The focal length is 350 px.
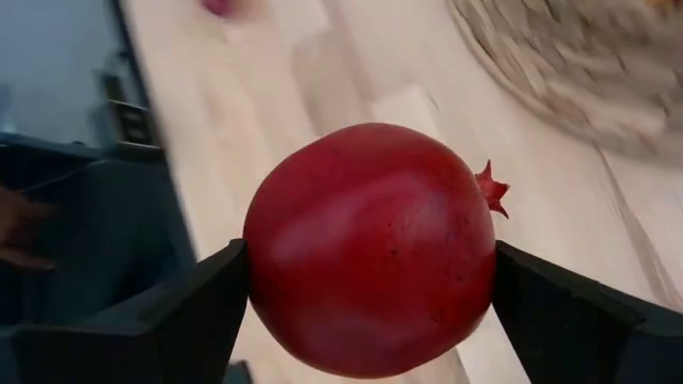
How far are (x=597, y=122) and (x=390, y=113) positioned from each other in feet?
0.453

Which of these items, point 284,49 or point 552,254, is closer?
point 552,254

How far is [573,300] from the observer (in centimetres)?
7.1

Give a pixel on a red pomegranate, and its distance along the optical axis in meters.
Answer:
(367, 251), 0.082 meters

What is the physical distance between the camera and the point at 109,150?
299mm

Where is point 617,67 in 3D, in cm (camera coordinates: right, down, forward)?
(17.7, -8.1, 21.8)

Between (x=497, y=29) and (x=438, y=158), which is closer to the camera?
(x=438, y=158)

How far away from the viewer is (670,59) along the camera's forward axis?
21.1 cm

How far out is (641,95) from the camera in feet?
0.702

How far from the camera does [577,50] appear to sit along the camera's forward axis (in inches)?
8.87

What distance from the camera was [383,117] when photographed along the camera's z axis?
0.275m

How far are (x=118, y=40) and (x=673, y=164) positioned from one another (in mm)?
497

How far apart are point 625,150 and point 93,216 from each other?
1.499 ft

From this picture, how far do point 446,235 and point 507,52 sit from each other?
0.690 ft

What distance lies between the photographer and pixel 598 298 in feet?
0.225

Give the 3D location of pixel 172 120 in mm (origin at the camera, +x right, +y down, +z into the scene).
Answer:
(-164, -74, 339)

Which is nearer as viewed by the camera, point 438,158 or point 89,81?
point 438,158

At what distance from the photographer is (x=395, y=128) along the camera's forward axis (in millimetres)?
99
